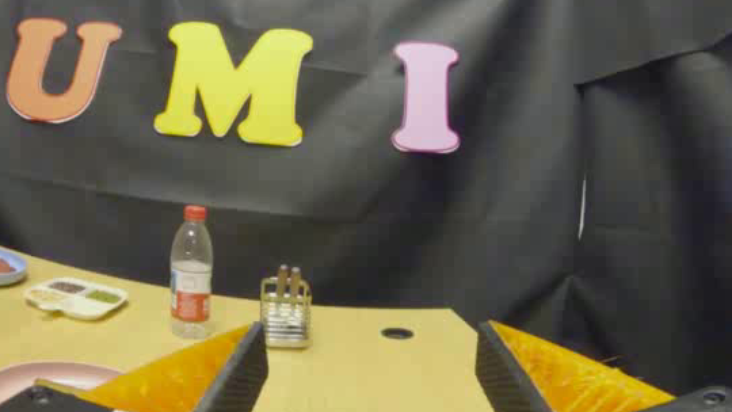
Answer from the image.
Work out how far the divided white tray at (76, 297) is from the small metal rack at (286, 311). Best guess: 38 cm.
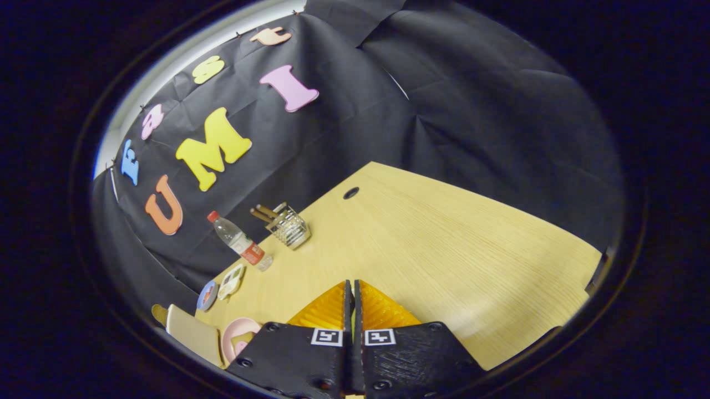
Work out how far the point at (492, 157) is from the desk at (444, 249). Best guess: 61 cm.
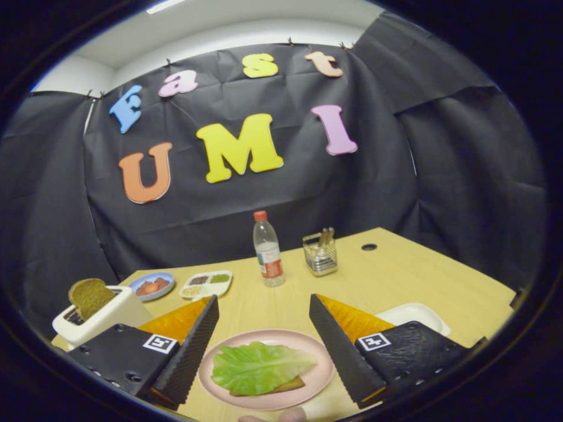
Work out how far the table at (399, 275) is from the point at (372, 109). Best guess: 98 cm.
